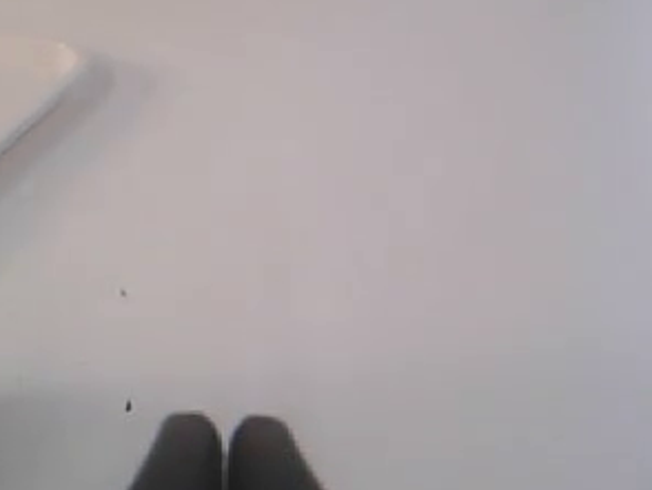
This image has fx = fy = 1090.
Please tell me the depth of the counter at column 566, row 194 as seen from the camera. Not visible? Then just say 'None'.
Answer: 431 mm.
